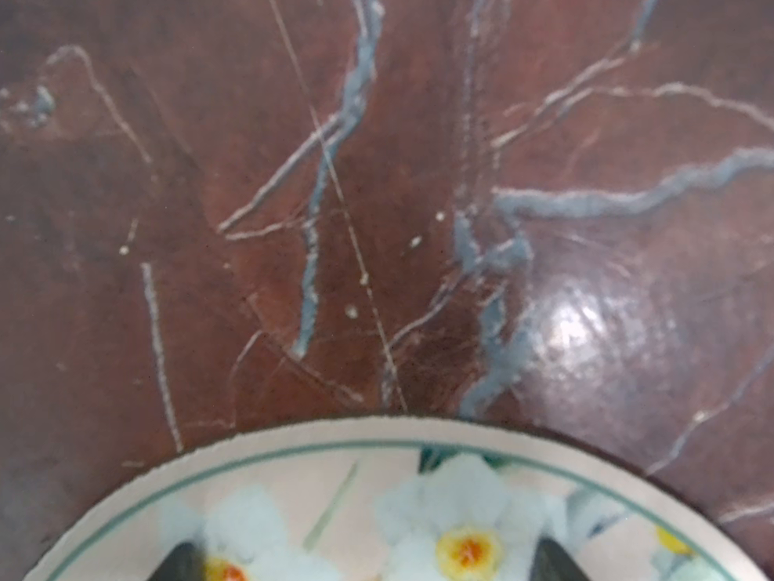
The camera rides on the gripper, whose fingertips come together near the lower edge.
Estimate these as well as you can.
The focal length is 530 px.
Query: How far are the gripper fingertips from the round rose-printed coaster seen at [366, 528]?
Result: ~7 mm
